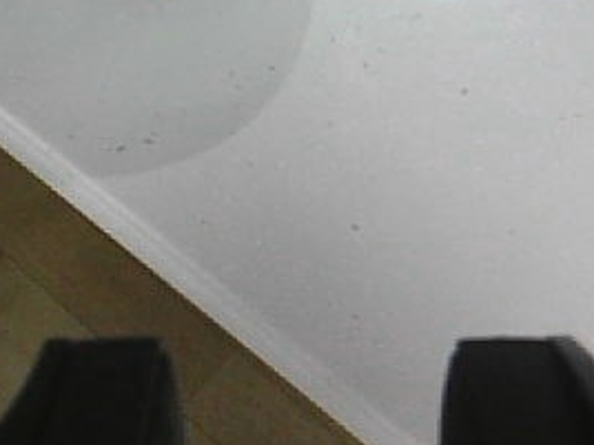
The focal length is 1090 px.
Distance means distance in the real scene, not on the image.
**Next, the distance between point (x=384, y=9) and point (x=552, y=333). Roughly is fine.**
Approx. 5 inches.

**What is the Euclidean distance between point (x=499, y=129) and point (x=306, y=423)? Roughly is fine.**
Approx. 31 inches.

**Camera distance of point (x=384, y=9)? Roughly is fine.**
Approx. 15 inches.

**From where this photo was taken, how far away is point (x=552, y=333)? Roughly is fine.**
Approx. 14 inches.

